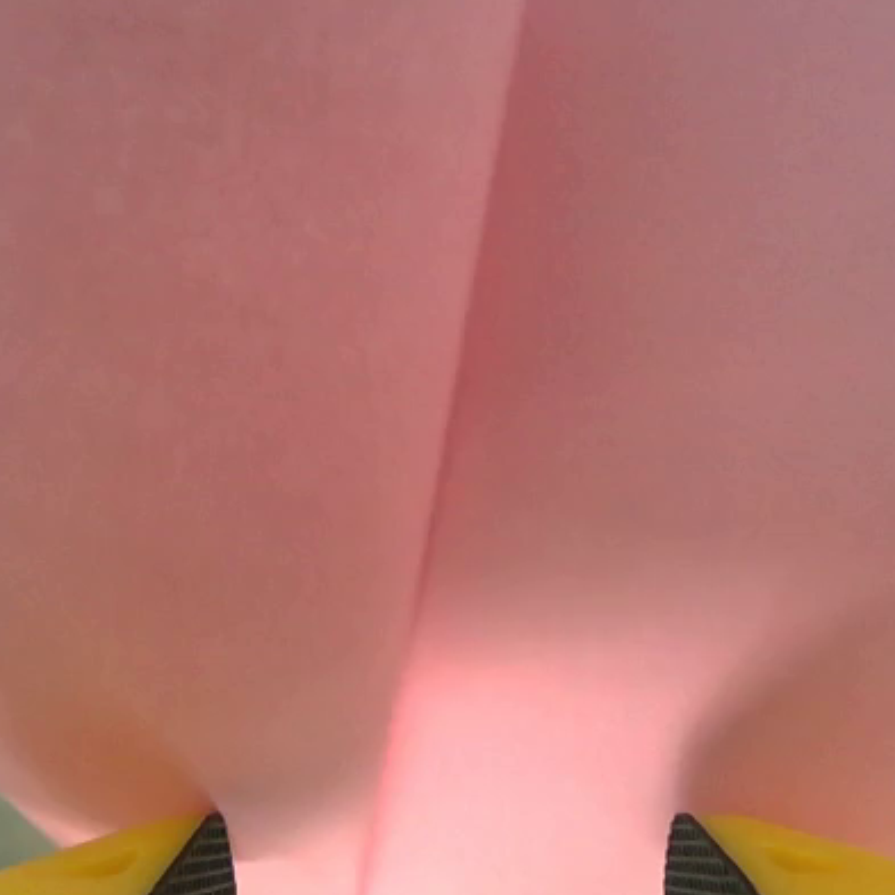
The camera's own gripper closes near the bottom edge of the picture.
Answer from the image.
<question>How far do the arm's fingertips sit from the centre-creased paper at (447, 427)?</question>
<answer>The centre-creased paper is 4.5 cm away.</answer>
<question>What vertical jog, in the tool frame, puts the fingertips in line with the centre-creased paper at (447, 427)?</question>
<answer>Go 4.5 cm up.</answer>
